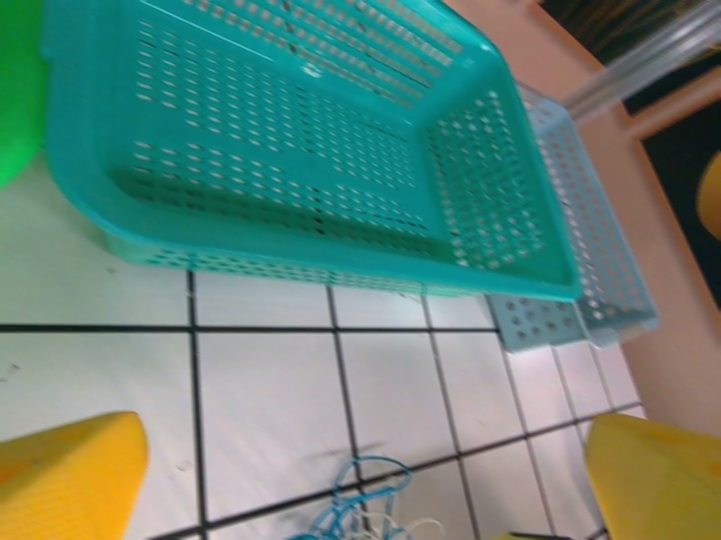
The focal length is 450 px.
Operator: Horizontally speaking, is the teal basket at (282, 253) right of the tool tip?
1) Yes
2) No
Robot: 2
